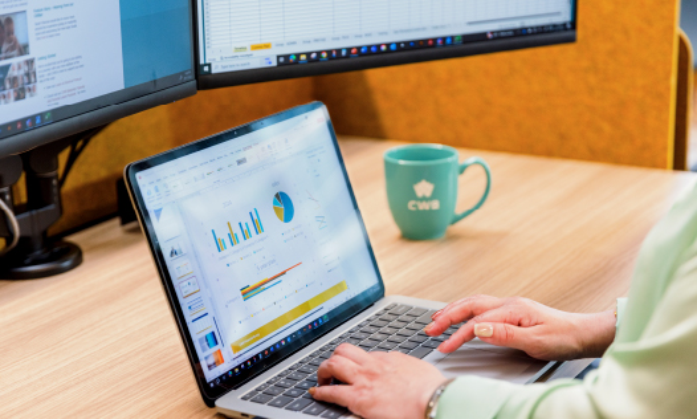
Could a parallel gripper set to 7 cm close around the teal mug located at (427, 188)? Write 1 for yes and 0 for no. 0
closer to camera: the teal mug located at (427, 188) or the laptop screen located at (256, 241)? the laptop screen
